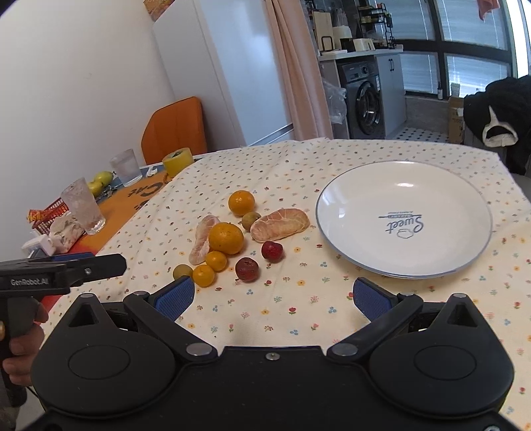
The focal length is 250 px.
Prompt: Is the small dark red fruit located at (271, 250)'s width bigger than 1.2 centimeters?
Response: yes

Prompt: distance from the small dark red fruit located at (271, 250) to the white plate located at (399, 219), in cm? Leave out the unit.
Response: 15.6

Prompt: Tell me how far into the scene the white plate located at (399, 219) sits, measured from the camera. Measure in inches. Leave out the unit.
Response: 10.6

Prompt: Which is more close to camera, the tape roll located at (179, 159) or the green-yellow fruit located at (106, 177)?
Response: tape roll

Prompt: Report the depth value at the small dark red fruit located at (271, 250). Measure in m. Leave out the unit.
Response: 0.266

